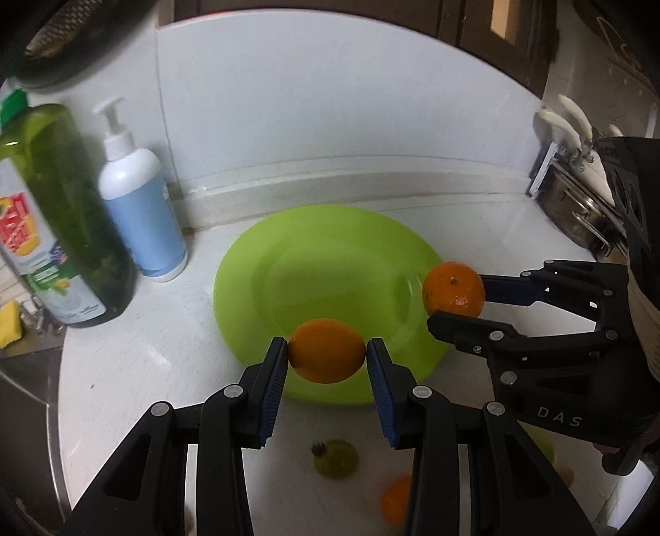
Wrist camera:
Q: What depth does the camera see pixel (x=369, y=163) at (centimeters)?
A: Approx. 31.3 cm
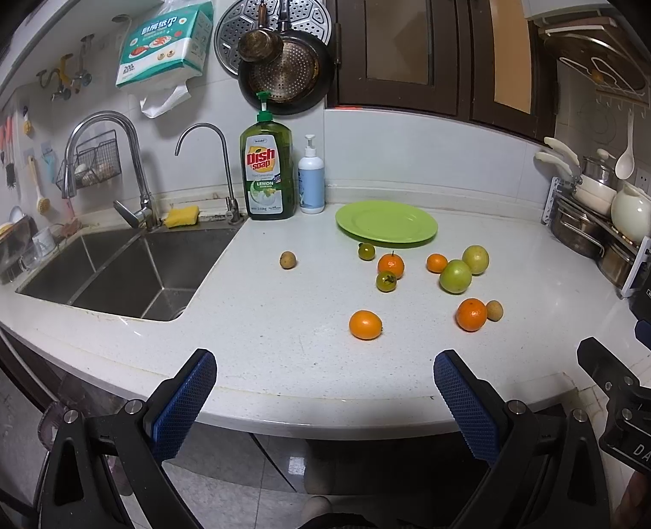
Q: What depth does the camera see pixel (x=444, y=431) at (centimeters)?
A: Approx. 20.4 cm
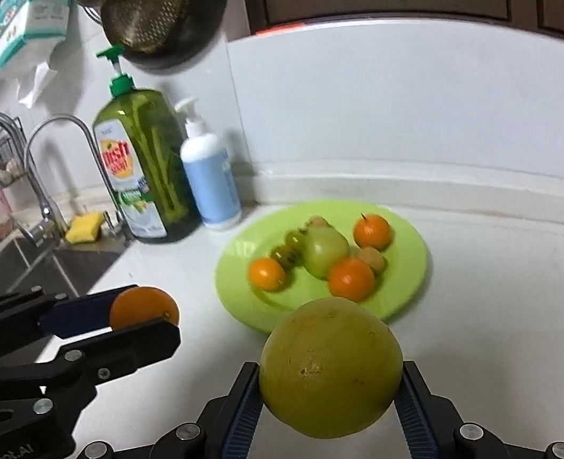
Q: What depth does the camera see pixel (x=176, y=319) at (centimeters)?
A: Approx. 14.1 cm
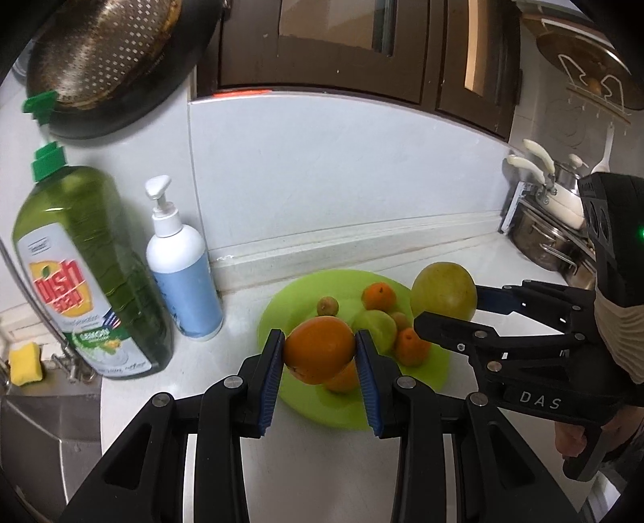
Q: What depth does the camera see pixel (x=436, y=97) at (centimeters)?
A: Approx. 34.4 cm
